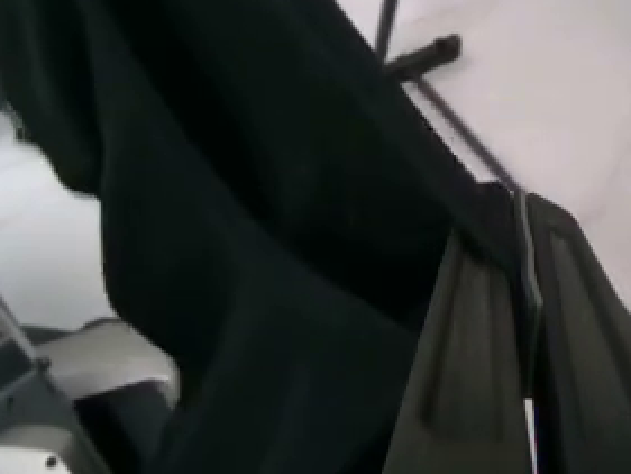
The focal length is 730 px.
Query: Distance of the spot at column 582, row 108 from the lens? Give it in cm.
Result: 135.1 centimeters.
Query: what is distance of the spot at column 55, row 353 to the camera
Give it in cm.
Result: 80.3 centimeters.
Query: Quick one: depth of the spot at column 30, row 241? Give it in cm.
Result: 113.5 centimeters.
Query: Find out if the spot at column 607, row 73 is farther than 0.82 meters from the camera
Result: Yes.
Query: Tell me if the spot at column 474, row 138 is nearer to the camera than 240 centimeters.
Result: Yes.
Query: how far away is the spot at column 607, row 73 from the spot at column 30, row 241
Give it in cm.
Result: 108.3 centimeters.
